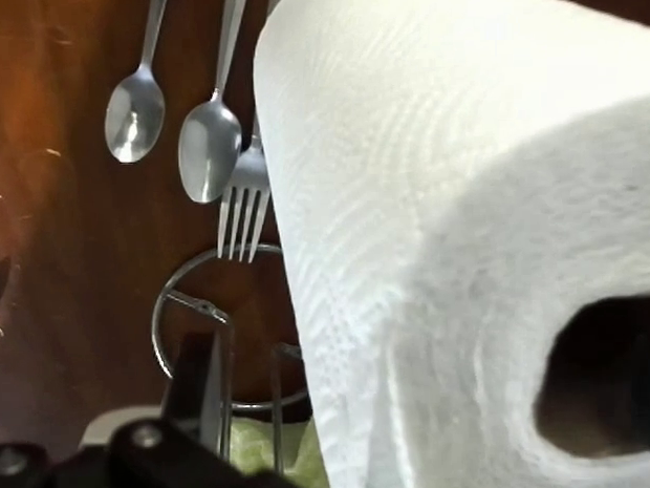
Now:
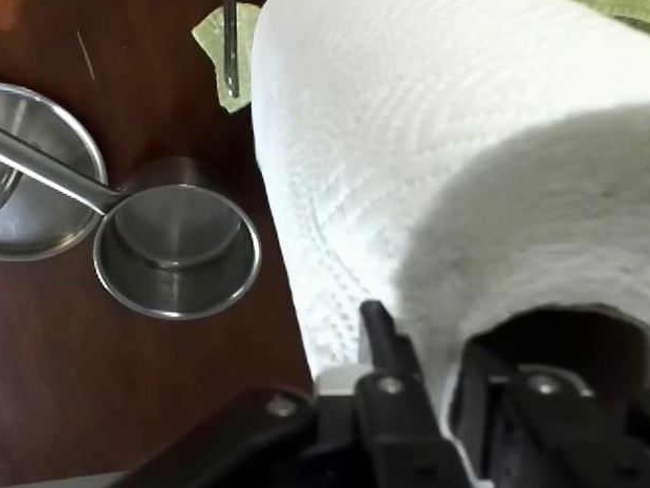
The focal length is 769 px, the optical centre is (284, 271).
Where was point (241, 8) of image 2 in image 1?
[237, 429]
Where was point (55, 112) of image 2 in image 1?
out of view
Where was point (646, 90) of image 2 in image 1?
moved
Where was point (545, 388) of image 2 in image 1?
on the gripper
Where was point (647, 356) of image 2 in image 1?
moved
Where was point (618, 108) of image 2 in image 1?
moved
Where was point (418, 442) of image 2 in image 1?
on the gripper
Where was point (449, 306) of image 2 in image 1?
moved
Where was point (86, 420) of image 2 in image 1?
out of view
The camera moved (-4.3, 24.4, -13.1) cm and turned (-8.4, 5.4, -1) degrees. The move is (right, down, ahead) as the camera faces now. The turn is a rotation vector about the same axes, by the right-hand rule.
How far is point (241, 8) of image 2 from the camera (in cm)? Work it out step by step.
Match in image 1: (237, 429)
Lens distortion: small
Without the rotation = (237, 429) rotated by (8.4, -5.4, 1) degrees = (163, 314)
Shift in y = 314 − 8 = 306 px
Pixels from centre = 314 − 271 = 43 px
Depth = (focal length × move down − pixels from centre × move ahead) ÷ shift = (769 × 24.4 − 43 × (-13.1)) ÷ 306 = (18763.6 − (-563.3)) ÷ 306 = 19326.9 ÷ 306 = 63.2 cm
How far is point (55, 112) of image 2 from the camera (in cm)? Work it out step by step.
Match in image 1: out of view, so can't triangulate
Estimated depth ≈ 68.1 cm
